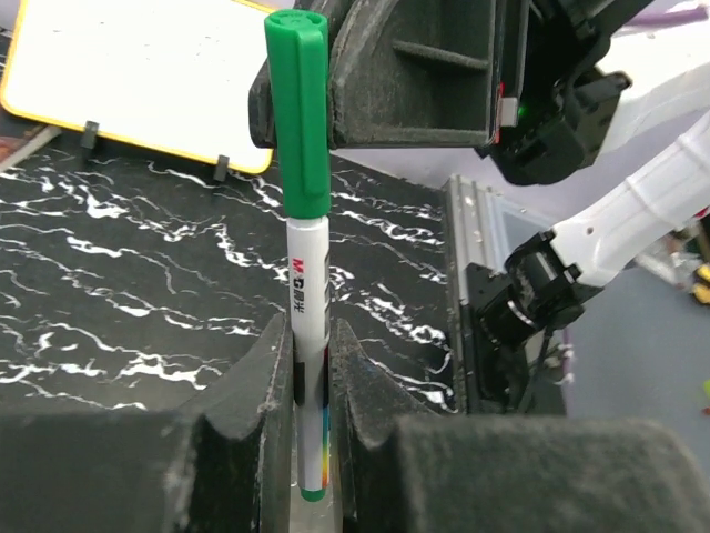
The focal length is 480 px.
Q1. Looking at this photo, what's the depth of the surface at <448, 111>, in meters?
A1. 0.15

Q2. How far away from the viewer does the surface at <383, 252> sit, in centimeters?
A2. 61

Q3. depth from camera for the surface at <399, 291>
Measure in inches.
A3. 23

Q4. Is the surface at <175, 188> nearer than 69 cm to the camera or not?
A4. yes

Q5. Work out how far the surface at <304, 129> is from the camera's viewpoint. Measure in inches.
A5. 4

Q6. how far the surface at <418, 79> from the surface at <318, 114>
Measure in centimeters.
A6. 5

